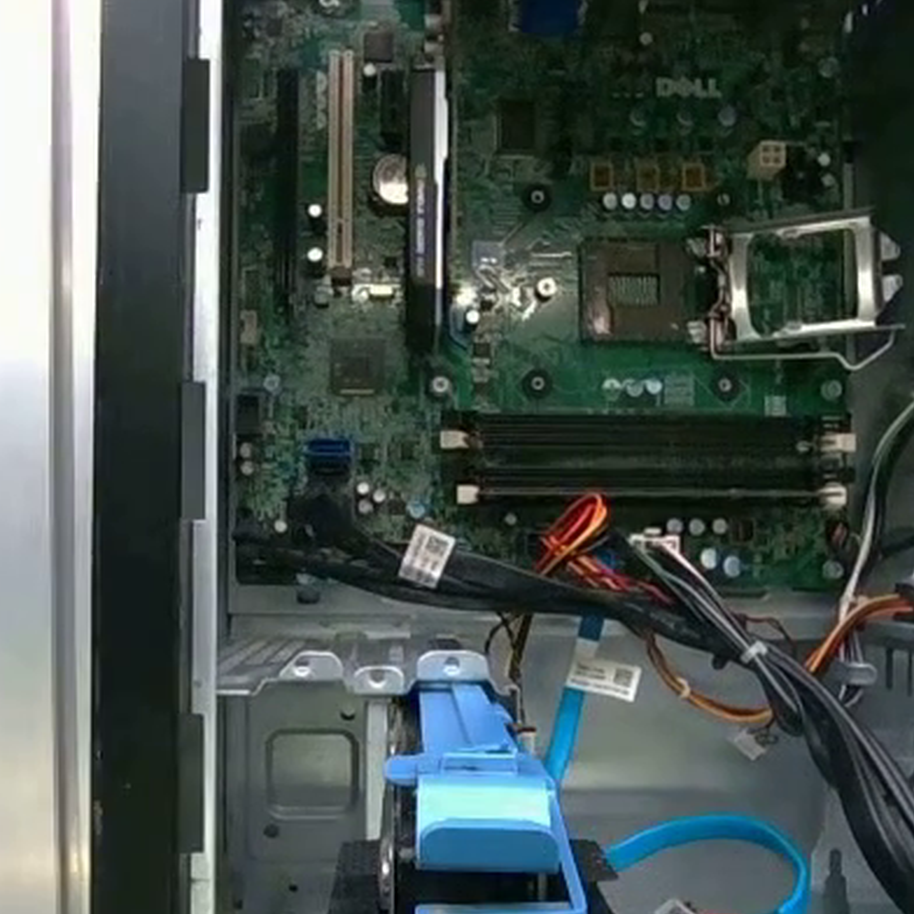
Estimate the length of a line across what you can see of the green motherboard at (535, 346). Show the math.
Physical size ≈ 20.0 cm
Edge pixels: (532, 535), (542, 39)
Size in pixels = sqrt((542 - 532)^2 + (535 - 39)^2) = 496 px
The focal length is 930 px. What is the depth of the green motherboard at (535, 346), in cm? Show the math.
Depth = focal length * physical size / size in pixels = 930 * 20.0 / 496 = 37.5 cm
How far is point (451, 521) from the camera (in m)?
0.359
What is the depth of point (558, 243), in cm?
36.6
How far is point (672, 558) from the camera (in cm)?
32.6
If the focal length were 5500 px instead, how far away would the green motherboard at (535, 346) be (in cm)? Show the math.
Depth = focal length * physical size / size in pixels = 5500 * 20.0 / 496 = 221.8 cm
